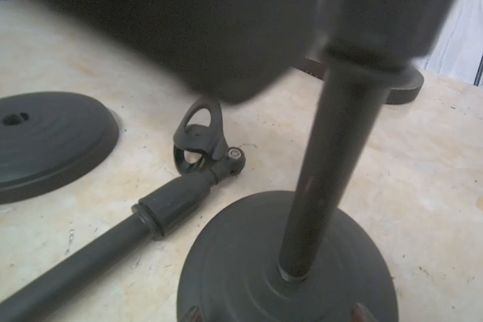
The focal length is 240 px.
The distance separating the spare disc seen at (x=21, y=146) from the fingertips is 7.7 inches.
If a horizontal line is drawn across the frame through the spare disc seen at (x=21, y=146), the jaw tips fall below it.
